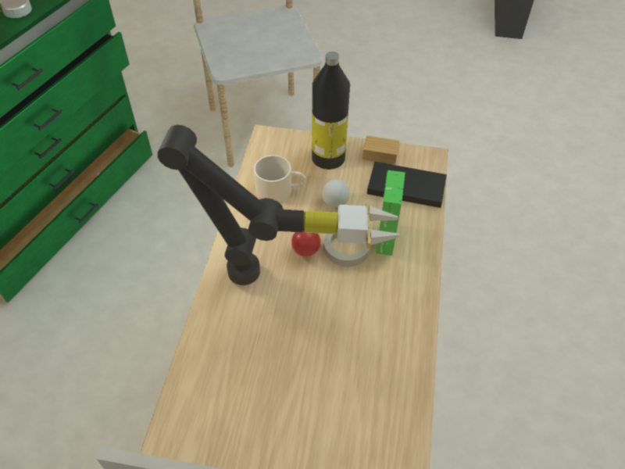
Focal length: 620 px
Along the camera's viewing axis, the block at (380, 149) is 159 cm out.
Between point (0, 418) and the mug at (275, 172), the lens is nearest to the mug at (275, 172).
From the lens, point (204, 192) is about 117 cm away.
Of point (355, 112) and the ball at (336, 193), the lower depth value goes to the ball at (336, 193).
